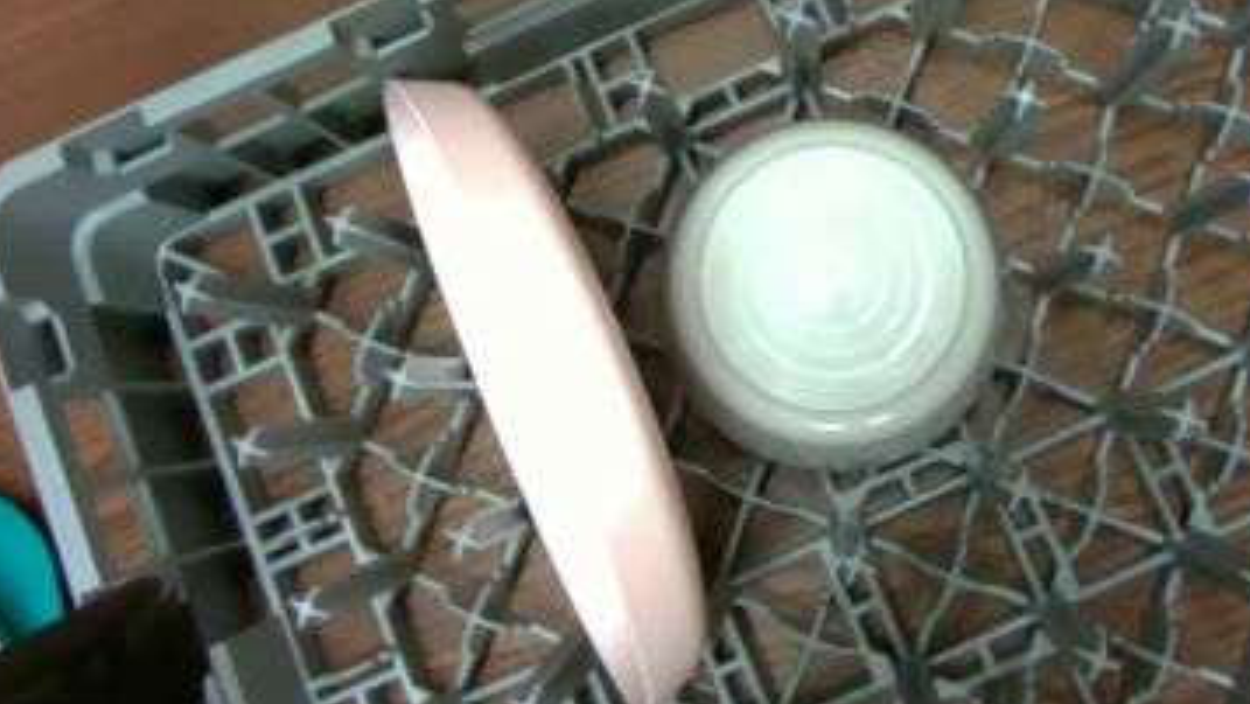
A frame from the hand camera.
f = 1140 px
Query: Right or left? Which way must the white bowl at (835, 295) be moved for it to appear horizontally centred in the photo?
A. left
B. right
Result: A. left
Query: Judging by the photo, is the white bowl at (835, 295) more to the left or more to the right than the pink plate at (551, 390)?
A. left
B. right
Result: B. right
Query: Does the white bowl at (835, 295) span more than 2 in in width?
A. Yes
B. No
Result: A. Yes
